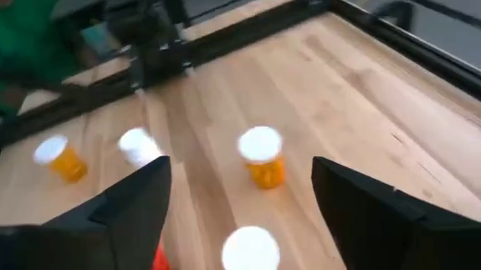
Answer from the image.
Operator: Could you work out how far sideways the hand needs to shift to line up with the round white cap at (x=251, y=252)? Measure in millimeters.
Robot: right 14
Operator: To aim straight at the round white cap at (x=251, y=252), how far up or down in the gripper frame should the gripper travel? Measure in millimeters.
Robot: down 117
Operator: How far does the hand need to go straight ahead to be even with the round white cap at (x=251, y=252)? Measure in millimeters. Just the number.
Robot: 67
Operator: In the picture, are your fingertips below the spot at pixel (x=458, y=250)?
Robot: no
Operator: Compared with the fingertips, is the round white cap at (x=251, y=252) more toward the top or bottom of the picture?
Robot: bottom
